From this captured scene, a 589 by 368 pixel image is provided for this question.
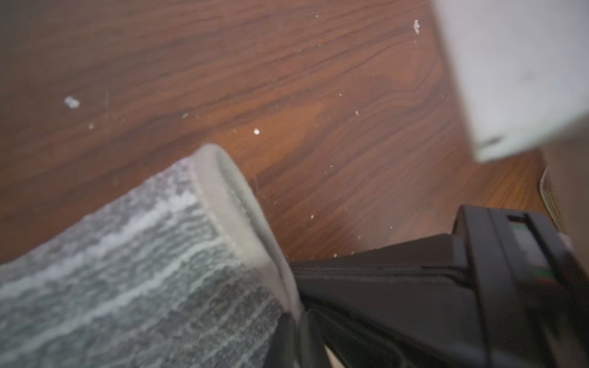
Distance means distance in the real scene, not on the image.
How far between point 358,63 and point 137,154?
0.175 m

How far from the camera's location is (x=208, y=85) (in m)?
0.123

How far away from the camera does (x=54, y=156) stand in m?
0.092

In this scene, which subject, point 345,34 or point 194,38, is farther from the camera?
point 345,34

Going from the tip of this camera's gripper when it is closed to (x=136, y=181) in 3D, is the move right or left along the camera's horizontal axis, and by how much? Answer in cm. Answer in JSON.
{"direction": "left", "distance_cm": 7.9}

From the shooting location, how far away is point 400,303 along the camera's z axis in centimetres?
7.2

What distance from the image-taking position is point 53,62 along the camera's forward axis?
96mm

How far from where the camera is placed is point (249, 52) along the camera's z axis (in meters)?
0.137

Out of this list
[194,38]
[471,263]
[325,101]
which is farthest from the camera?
[325,101]

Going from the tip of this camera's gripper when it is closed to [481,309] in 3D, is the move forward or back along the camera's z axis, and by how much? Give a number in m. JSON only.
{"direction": "back", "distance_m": 0.032}

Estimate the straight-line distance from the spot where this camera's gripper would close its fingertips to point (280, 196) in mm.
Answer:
63

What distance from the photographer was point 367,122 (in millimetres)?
173

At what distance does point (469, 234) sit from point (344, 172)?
8.5cm

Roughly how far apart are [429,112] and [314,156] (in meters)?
0.145

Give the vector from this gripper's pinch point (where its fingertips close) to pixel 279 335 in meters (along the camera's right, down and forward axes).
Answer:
(-0.005, -0.001, -0.021)

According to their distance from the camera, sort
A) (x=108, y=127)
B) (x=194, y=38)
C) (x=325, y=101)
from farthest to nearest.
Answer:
1. (x=325, y=101)
2. (x=194, y=38)
3. (x=108, y=127)

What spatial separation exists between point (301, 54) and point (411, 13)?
0.153 m

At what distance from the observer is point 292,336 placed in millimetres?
76

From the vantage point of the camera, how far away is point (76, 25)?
0.101 meters

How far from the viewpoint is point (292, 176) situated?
14.0cm

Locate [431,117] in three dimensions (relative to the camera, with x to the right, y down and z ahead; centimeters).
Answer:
(13.9, -6.9, 20.8)

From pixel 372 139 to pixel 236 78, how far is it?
11.4 cm

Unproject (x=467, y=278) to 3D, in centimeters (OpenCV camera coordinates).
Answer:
(6.4, 3.0, 7.5)

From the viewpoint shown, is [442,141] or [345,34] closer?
[345,34]

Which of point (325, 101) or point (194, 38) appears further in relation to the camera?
point (325, 101)

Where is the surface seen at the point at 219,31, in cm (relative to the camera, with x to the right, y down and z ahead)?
(-4.7, -9.4, 13.0)

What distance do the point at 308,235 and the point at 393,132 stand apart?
0.120m
